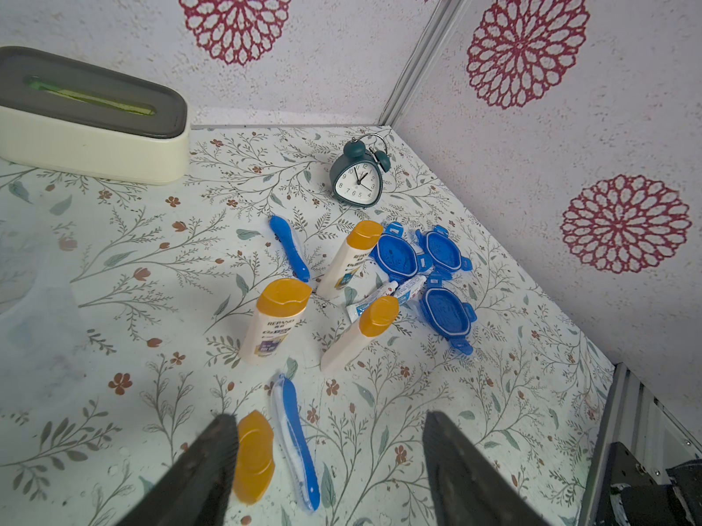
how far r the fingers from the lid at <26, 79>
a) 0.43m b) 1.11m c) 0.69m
a
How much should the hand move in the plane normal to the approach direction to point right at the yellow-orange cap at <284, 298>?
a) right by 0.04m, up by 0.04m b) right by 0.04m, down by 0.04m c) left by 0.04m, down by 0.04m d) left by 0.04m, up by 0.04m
c
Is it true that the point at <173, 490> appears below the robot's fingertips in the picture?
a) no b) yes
b
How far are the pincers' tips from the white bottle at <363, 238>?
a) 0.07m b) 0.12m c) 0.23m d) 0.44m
c
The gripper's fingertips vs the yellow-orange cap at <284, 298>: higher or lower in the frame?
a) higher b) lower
b
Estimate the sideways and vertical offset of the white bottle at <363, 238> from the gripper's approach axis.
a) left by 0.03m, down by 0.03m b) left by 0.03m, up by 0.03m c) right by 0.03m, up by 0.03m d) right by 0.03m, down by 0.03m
d
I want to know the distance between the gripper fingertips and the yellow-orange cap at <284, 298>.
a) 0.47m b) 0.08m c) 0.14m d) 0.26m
c
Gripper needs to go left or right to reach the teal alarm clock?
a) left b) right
b
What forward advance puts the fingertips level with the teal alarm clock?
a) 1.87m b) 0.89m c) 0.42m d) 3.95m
c
